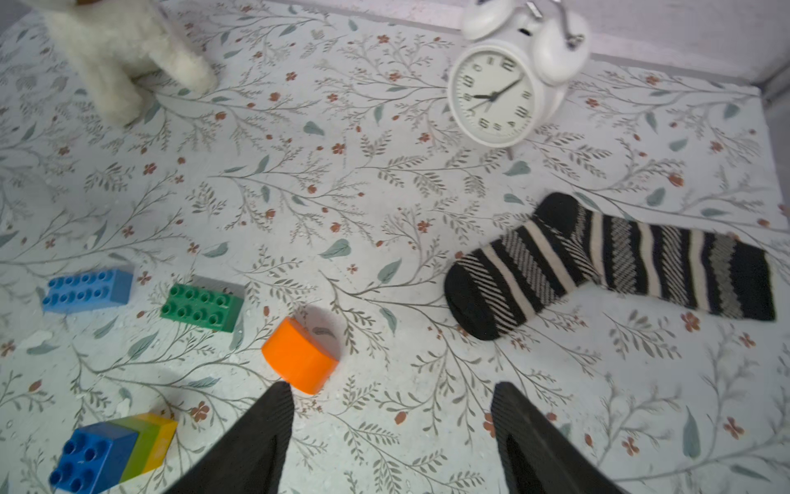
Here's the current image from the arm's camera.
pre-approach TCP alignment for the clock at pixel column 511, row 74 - right: 11.1 cm and up: 10.3 cm
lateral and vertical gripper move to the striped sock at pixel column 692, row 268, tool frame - right: 29.6 cm and down: 5.6 cm
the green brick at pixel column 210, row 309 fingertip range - 24.0 cm
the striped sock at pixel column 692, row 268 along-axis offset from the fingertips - 17.3 cm
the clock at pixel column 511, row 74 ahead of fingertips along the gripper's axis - 23.7 cm
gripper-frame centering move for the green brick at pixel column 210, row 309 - left: 17.4 cm and down: 8.2 cm
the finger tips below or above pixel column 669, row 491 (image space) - above
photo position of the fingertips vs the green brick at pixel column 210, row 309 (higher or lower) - lower
